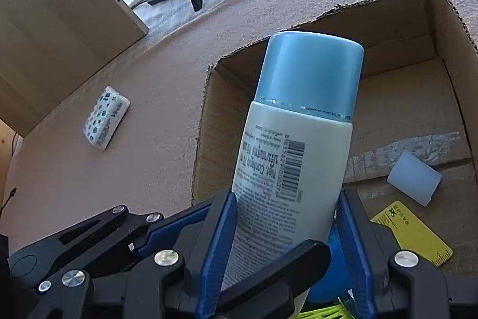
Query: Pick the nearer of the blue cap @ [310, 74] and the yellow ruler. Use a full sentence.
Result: The nearer to the camera, of the blue cap @ [310, 74] and the yellow ruler, is the blue cap.
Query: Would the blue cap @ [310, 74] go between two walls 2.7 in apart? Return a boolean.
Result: true
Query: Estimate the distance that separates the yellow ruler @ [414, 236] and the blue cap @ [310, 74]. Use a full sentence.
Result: In the real scene, the yellow ruler @ [414, 236] and the blue cap @ [310, 74] are separated by 4.7 in, point to point.
